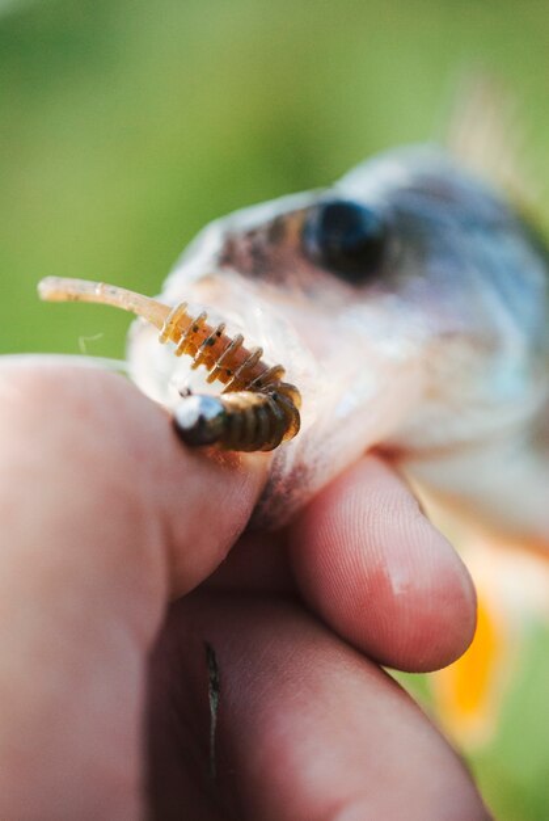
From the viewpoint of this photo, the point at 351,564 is 17 centimetres away.
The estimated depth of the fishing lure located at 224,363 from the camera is 16 centimetres.
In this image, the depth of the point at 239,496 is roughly 15 centimetres.
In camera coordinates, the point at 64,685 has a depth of 13 centimetres.
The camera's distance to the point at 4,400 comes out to 14 centimetres.
